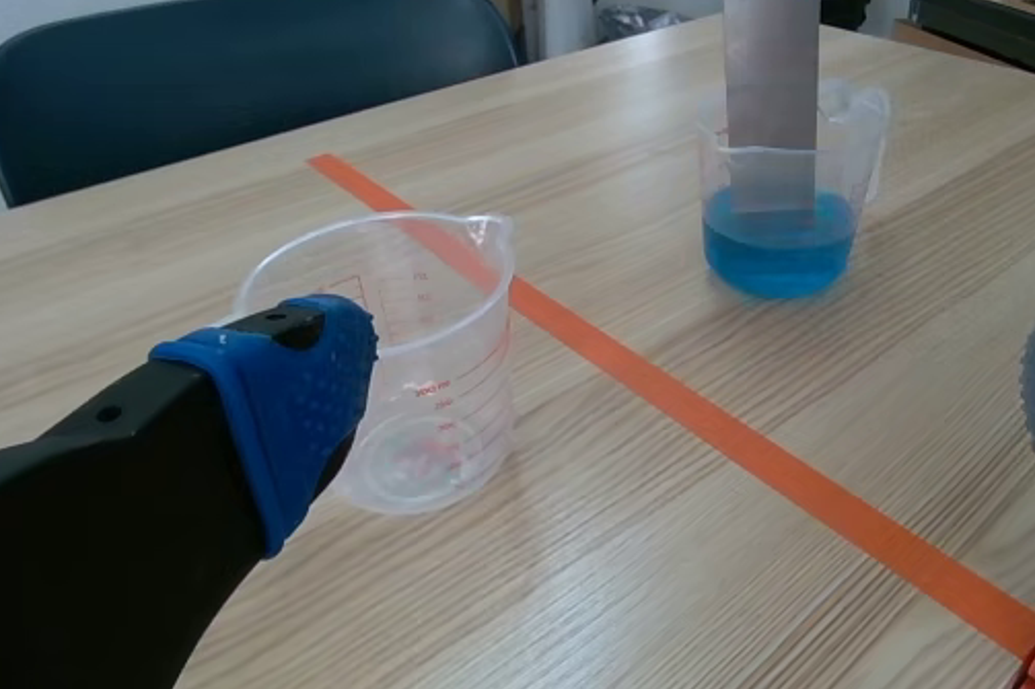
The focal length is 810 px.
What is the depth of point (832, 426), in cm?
33.6
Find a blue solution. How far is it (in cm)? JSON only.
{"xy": [772, 254], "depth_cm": 39.4}
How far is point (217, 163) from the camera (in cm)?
56.9
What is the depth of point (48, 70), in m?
0.593
